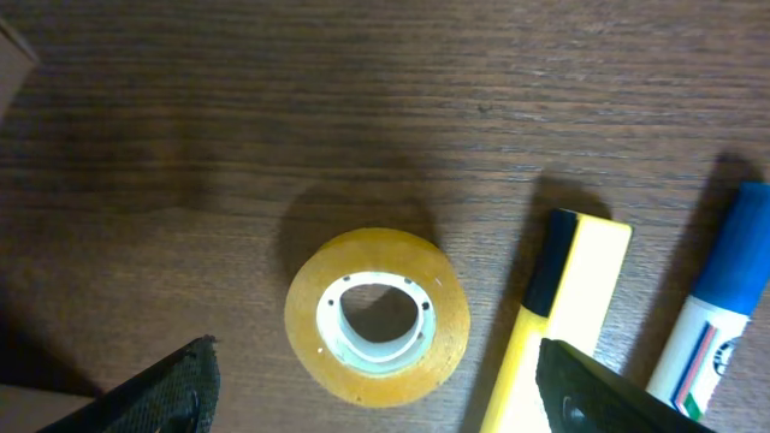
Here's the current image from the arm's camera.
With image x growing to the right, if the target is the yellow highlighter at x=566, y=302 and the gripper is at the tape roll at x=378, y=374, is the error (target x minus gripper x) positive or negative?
positive
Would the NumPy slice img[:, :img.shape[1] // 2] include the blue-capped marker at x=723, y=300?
no
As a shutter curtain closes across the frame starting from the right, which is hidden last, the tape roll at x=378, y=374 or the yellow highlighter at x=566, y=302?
the tape roll
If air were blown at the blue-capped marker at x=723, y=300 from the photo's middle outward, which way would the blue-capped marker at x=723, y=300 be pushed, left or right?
right
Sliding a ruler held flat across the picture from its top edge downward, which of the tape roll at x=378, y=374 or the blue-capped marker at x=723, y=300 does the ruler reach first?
the blue-capped marker
